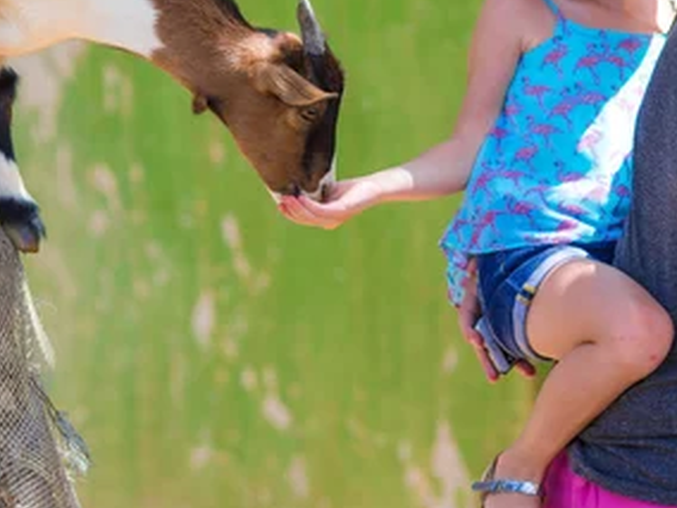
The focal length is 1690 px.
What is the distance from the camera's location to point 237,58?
327 cm

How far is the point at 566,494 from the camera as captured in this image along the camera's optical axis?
2673 mm

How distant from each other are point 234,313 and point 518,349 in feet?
8.11

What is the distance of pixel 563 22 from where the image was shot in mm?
3038

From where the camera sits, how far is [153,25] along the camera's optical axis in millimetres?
3116

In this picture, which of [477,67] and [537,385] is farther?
[537,385]

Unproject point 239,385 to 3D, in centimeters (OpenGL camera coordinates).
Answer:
(-31, -41, -528)

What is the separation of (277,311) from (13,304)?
2.41 m

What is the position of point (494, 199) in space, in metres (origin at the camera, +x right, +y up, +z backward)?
(0.27, 0.09, -2.91)

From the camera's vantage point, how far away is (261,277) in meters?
5.24

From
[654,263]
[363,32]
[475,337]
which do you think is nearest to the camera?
[654,263]

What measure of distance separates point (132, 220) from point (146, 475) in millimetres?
789

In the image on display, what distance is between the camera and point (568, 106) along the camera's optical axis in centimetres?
295

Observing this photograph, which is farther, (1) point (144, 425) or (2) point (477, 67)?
(1) point (144, 425)

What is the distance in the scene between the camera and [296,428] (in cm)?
529

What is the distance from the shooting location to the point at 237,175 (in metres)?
5.21

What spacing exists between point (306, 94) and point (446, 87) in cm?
202

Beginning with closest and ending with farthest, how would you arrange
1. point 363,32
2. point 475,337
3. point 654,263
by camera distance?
point 654,263 < point 475,337 < point 363,32

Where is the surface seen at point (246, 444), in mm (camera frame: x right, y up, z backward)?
(-284, -589, -5284)

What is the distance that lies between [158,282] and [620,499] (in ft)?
9.53

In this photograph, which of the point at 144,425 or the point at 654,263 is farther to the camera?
the point at 144,425

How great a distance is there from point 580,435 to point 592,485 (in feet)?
0.29

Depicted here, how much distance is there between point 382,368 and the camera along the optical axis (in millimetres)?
5307
